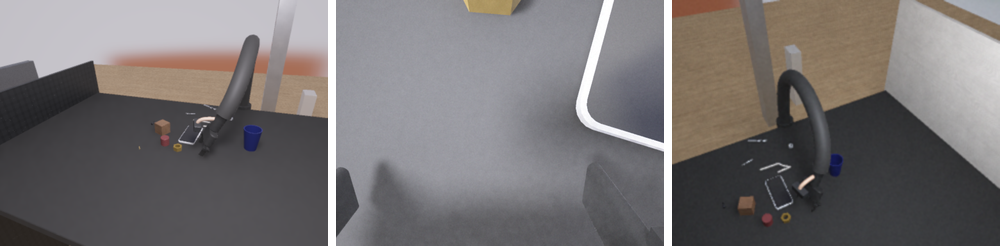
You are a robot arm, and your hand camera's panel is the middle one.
viewer distance to pixel (465, 164) - 99 mm
pixel (560, 159) depth (from camera) - 101 mm
pixel (562, 67) depth estimate - 105 mm
camera depth of pixel (539, 133) - 102 mm
depth to pixel (521, 125) - 102 mm
estimated depth of pixel (523, 6) - 107 mm
